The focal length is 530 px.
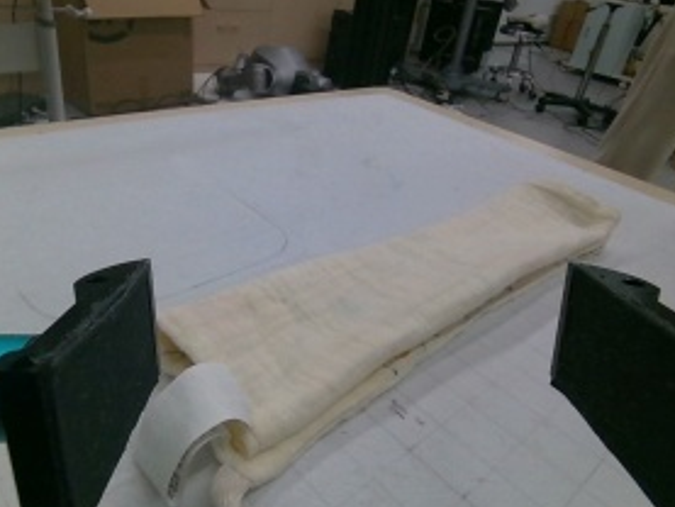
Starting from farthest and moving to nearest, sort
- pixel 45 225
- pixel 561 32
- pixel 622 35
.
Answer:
1. pixel 561 32
2. pixel 622 35
3. pixel 45 225

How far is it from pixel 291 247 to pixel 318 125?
24.8 cm

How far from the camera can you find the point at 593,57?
3.66 meters

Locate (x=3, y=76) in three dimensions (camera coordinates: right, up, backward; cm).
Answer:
(-136.6, 72.4, -207.0)

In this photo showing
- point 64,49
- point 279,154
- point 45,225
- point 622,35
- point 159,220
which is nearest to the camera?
point 45,225

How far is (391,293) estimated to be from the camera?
24.4cm

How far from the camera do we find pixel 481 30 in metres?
3.56

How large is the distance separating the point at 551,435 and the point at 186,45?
250.1 centimetres

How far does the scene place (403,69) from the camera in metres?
3.45

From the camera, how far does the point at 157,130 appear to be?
429 millimetres

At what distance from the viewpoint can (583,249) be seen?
341mm

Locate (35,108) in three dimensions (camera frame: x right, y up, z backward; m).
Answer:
(-1.186, 0.569, -1.993)

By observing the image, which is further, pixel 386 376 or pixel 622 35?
pixel 622 35

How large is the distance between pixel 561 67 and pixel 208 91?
2738mm

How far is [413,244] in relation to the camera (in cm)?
28.9

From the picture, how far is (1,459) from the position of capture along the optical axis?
0.520ft

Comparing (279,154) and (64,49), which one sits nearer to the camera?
(279,154)

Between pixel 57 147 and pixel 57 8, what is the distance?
1.87m

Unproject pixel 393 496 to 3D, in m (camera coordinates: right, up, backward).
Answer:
(0.018, -0.080, -0.174)

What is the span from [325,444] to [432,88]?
135.25 inches

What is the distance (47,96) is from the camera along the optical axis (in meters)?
1.72

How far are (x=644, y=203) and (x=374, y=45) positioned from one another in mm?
2327

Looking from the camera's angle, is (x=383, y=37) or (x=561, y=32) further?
(x=561, y=32)
